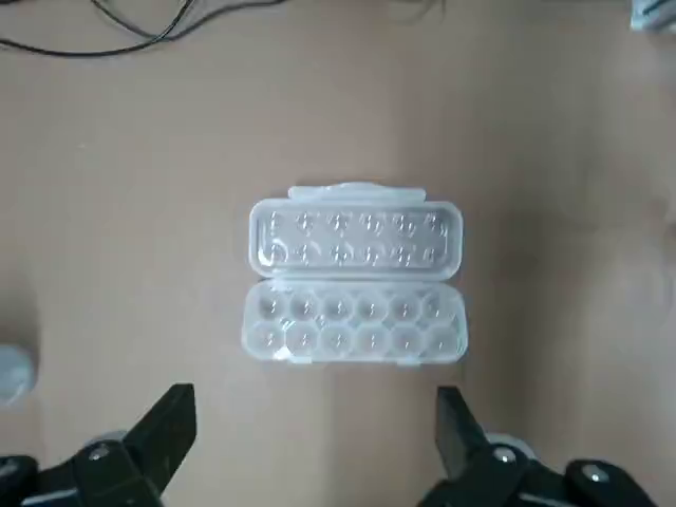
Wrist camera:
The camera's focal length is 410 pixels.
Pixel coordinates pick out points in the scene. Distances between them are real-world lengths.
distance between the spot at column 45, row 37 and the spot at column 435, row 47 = 554 millimeters
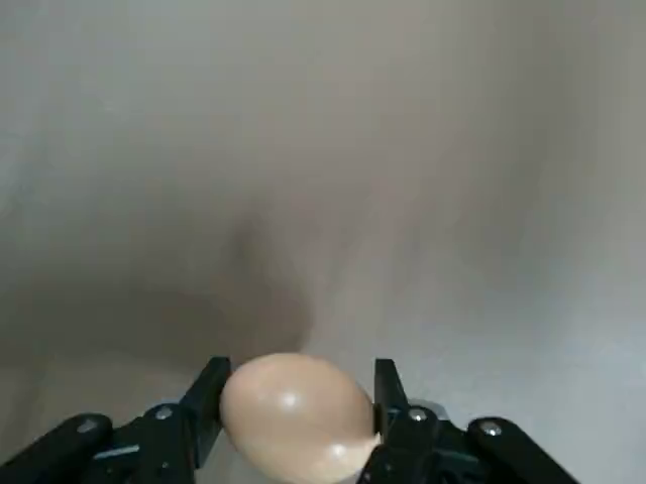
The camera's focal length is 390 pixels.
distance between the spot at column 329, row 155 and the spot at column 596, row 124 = 165 millimeters
